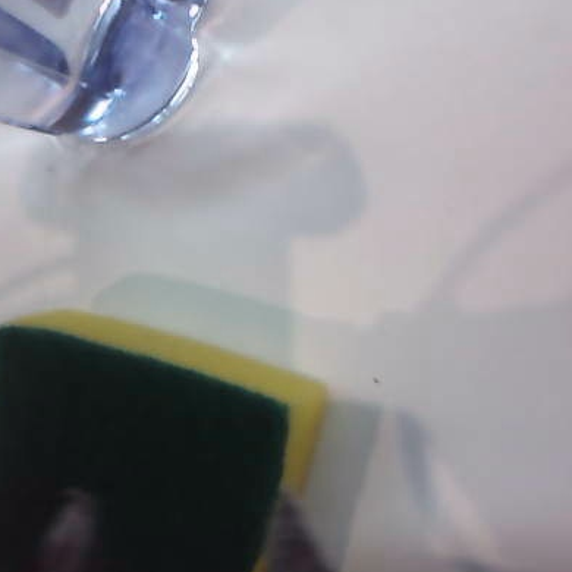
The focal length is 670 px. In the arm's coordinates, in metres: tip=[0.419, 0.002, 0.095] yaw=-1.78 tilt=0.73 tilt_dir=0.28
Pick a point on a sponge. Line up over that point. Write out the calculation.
Sponge: pixel (143, 464)
Where the gripper would land: (272, 452)
Offset right in the picture ~ -0.028 m
Offset up in the picture ~ -0.005 m
Picture right, in the arm's axes = (cos(yaw), sin(yaw)) = (cos(-1.78), sin(-1.78)) = (-0.208, -0.978)
Picture up, in the arm's axes = (-sin(yaw), cos(yaw)) = (0.978, -0.208)
Move = offset right * picture right + offset up * picture up = -0.028 * (-0.208, -0.978) + (-0.005) * (0.978, -0.208) = (0.001, 0.028) m
Target = tip + move = (0.419, 0.002) + (0.001, 0.028) = (0.420, 0.030) m
Distance to move = sqrt(0.001**2 + 0.028**2) = 0.028 m
Lined up before moving (within 0.02 m)? 0.028 >= 0.02, so no
